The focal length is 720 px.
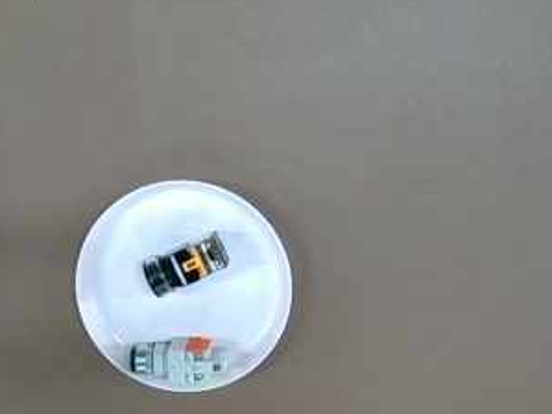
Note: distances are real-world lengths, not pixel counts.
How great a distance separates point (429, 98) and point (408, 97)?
17 mm

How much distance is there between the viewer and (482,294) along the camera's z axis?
0.616 meters

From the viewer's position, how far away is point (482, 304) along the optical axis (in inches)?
24.28

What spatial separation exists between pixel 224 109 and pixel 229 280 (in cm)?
14.4

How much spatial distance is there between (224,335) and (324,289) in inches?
3.79

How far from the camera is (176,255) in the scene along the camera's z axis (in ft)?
1.923

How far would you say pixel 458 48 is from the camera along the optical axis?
0.593 metres

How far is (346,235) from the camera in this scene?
24.14 inches

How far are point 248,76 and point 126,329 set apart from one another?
24.1cm

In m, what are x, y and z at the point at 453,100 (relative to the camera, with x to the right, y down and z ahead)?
(0.145, -0.086, 0.598)

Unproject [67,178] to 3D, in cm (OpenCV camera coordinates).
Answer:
(-17.9, -2.4, 61.4)

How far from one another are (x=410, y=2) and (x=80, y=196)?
317 mm

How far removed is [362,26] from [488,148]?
0.144 meters

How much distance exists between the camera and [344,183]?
608 millimetres

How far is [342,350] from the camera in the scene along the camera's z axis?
0.625 m

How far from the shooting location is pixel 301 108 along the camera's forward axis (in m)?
0.602

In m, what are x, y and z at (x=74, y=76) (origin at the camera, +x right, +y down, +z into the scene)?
(-0.168, -0.108, 0.604)

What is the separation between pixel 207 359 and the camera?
0.591m
